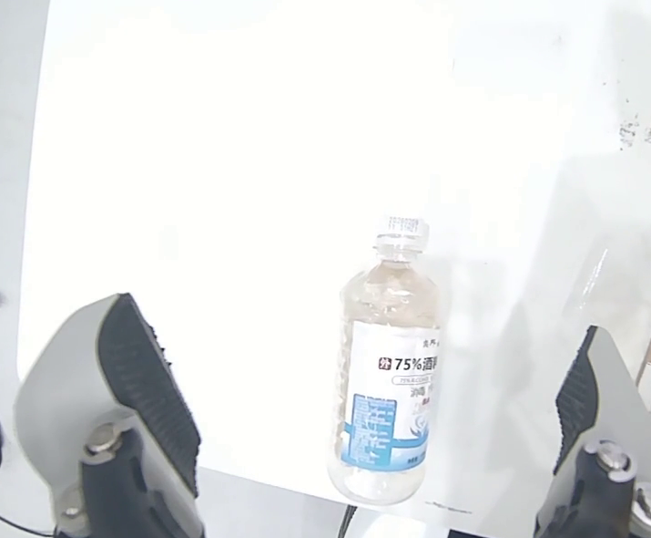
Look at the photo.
Comparing how far point x=362, y=429 and point x=377, y=215 are from the camera, the farther is point x=377, y=215.
The range from the camera to point x=162, y=302 is 33.9 centimeters.
The estimated depth of point x=450, y=45 from the camera is 28.9 centimeters.
Seen from the camera, point x=449, y=460 lies at a depth of 31.2 centimeters.
The estimated depth of point x=20, y=486 from the camera is 110.1 centimeters.
Point x=130, y=161 appears at a camera distance of 33.4 centimeters.
